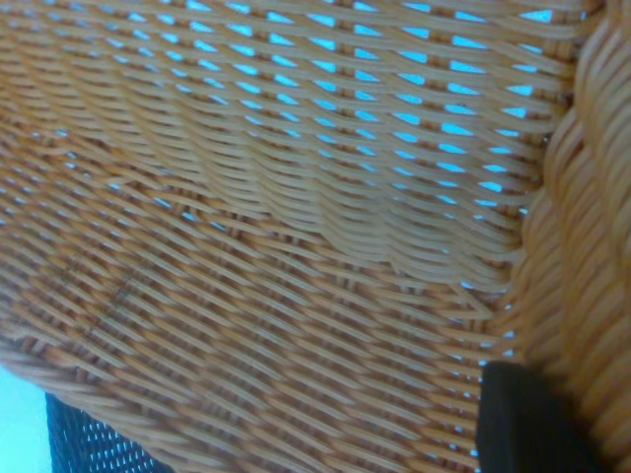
Checking: how far is pixel <565, 447> from my camera right now?
=> Close to 0.09 metres.
So how far away from us is pixel <554, 448> in this picture?
=> The camera is 0.09 metres from pixel <554, 448>.
Pixel <573, 446> is how far from the camera?
=> Depth: 0.09 metres.
